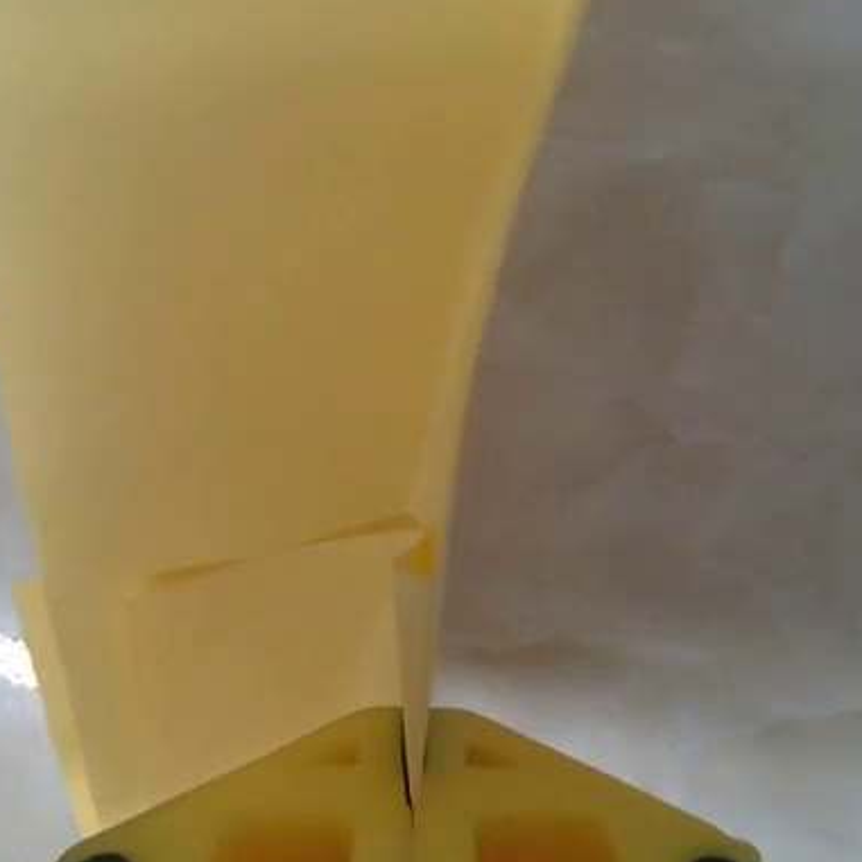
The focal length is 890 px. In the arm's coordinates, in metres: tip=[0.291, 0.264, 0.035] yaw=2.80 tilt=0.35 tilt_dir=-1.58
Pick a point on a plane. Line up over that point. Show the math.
Plane: pixel (254, 254)
Where the gripper would land: (437, 661)
Offset right in the image ≈ -0.024 m
Offset up in the image ≈ 0.054 m
Image right, in the arm's axes = (cos(yaw), sin(yaw)) = (cos(2.80), sin(2.80)) = (-0.942, 0.335)
Image up, in the arm's axes = (-sin(yaw), cos(yaw)) = (-0.335, -0.942)
Move = offset right × image right + offset up × image up = -0.024 × (-0.942, 0.335) + 0.054 × (-0.335, -0.942) = (0.005, -0.059) m
Goal = tip + move = (0.291, 0.264) + (0.005, -0.059) = (0.296, 0.205) m
Length of the move = √(0.005² + (-0.059)²) = 0.059 m
Lined up already (within 0.02 m)? 0.059 ≥ 0.02, so no
